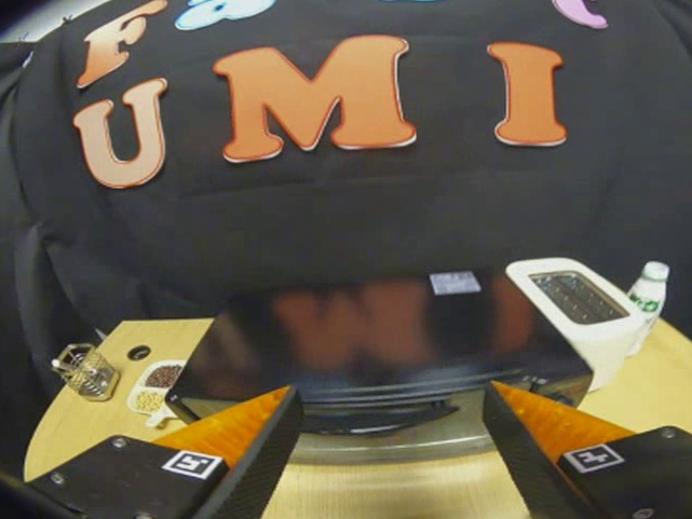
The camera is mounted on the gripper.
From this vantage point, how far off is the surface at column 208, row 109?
60.6 centimetres
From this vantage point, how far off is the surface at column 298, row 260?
73.2 centimetres
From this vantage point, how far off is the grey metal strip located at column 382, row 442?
33.4 centimetres
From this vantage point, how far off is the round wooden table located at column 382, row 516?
27.9 centimetres
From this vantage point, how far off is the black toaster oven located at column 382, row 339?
32.6 centimetres
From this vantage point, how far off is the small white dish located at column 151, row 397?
48.7 centimetres
